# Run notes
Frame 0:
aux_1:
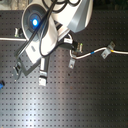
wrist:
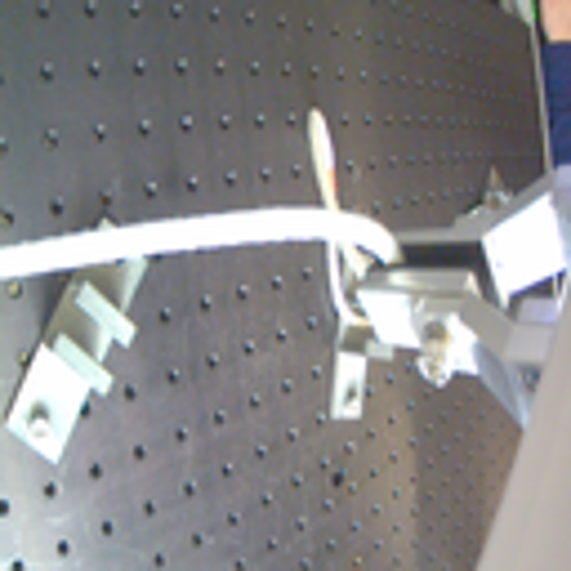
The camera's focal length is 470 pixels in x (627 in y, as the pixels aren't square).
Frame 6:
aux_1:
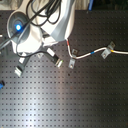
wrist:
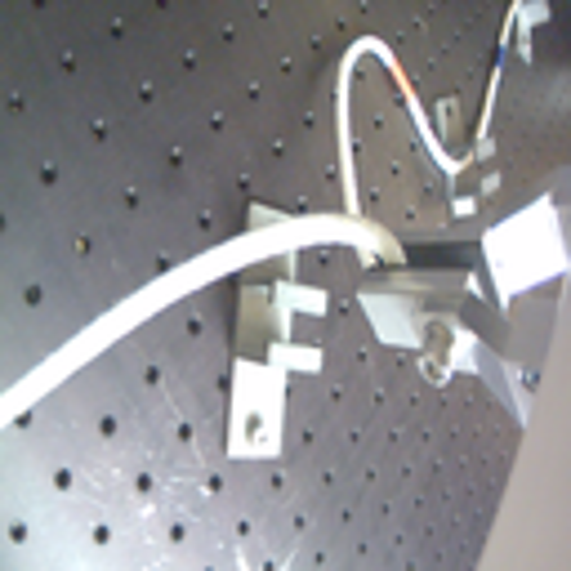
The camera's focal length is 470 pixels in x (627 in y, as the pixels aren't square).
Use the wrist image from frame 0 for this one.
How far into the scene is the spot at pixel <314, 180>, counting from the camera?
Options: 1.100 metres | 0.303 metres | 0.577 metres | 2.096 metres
0.303 metres

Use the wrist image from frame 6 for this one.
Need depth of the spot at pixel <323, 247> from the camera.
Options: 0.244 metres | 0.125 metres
0.244 metres

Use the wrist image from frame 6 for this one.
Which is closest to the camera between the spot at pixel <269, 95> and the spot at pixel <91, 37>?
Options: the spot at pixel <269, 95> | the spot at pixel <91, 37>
the spot at pixel <91, 37>

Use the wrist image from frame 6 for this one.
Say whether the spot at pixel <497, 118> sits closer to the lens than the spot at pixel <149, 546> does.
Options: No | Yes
No

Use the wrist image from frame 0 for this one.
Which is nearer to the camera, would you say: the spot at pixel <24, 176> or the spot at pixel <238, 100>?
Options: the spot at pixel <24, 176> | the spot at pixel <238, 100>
the spot at pixel <24, 176>

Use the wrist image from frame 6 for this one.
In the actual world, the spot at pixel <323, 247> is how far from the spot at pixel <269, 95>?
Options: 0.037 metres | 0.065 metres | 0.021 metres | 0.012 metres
0.065 metres

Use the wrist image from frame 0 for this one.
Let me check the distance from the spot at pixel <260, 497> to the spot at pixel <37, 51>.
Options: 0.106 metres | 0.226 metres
0.226 metres

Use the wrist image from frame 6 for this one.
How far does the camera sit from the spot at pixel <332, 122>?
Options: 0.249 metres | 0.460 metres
0.249 metres

